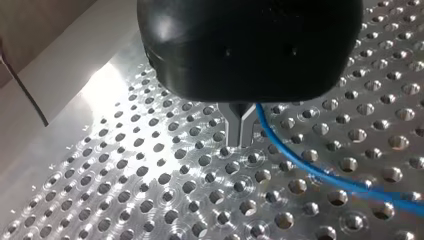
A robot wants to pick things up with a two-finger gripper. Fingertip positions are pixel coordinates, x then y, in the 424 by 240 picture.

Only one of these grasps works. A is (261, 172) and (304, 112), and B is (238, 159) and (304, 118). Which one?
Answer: B

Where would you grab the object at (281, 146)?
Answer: [[250, 124], [320, 176]]

